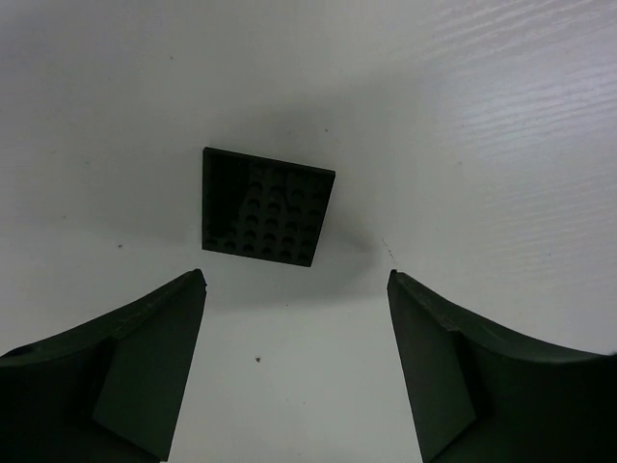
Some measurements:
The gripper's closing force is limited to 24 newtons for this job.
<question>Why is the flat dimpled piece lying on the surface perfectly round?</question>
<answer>It isn't round; it has four sides.</answer>
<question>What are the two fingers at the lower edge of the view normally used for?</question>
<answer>Grasping and holding objects</answer>
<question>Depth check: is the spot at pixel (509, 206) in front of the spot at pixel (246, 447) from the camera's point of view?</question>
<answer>yep</answer>
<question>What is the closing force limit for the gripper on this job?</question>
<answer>The gripper's closing force is limited to 24 newtons.</answer>
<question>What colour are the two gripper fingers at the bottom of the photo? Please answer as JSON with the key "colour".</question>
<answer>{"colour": "black"}</answer>
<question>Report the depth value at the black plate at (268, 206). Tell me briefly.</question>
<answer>From the viewpoint of this photo, the black plate at (268, 206) is 148 mm away.</answer>
